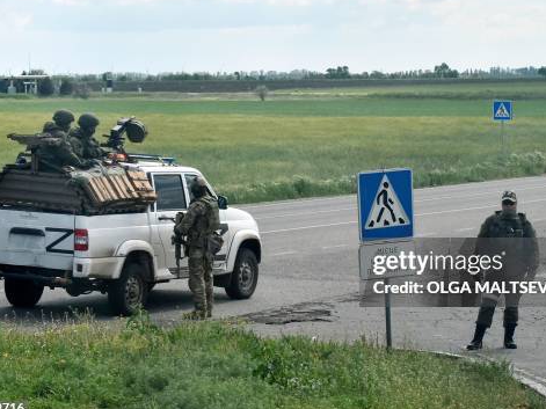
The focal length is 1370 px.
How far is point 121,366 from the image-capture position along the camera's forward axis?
11.2 m

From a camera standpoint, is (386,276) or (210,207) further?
(210,207)

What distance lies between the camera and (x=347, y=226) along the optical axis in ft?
95.6

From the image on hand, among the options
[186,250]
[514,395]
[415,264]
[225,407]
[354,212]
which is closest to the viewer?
[225,407]

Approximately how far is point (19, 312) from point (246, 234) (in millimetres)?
3199

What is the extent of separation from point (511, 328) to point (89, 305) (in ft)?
18.5

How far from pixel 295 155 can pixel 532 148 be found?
1313 cm

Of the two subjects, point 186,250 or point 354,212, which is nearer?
point 186,250

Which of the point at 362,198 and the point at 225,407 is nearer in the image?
the point at 225,407

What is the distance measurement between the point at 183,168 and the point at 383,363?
21.3 feet

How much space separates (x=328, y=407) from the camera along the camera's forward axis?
1030 cm

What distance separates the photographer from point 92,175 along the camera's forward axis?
51.9ft

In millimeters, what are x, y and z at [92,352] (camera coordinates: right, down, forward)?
(-1557, 1278, 11801)

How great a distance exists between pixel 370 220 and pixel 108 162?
4926 mm

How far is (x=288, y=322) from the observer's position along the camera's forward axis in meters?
16.0

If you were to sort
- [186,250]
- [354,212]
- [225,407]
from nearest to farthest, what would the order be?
[225,407], [186,250], [354,212]

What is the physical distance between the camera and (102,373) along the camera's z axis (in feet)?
35.4

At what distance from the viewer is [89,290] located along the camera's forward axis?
15895 mm

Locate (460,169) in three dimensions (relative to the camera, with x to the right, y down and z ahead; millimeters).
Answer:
(6768, -1253, 49138)

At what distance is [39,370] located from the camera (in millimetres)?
10931

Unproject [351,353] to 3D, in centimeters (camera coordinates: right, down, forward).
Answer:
(70, 134, 1222)

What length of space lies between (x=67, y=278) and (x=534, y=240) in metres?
5.34

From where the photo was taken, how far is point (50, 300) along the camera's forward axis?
17777 mm
